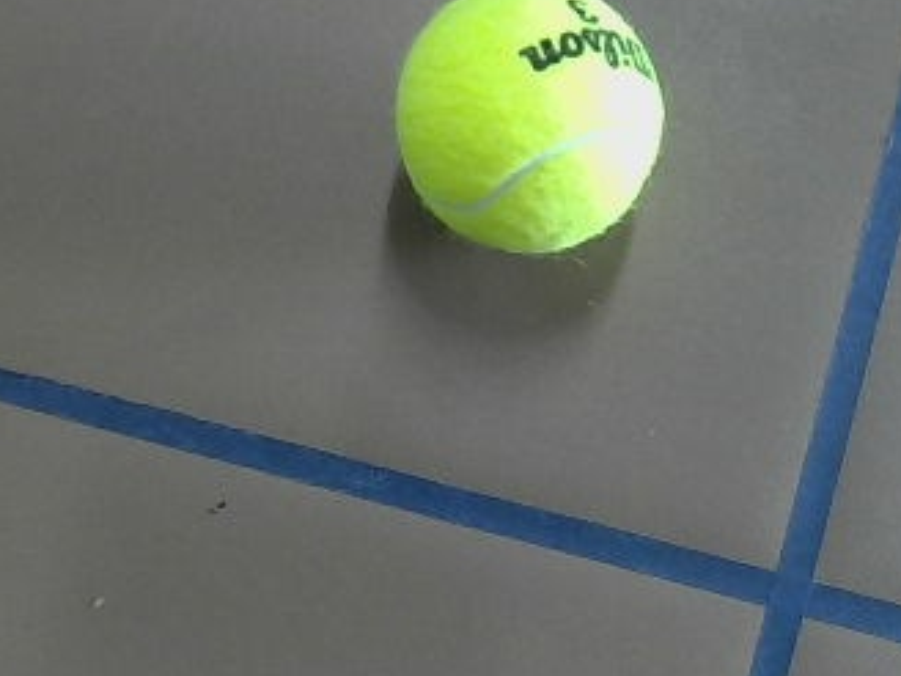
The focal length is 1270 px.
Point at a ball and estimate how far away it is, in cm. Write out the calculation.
Location: (528, 92)
Opposite edges: (399, 95), (661, 133)
Apparent span = √((661 − 399)² + (133 − 95)²) = 265 px
Real span ≈ 6.5 cm
Distance = focal length × real span ÷ apparent span = 1270 × 6.5 ÷ 265 = 31.2 cm
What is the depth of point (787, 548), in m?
0.351
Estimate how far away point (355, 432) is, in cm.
35.6
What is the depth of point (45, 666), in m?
0.352
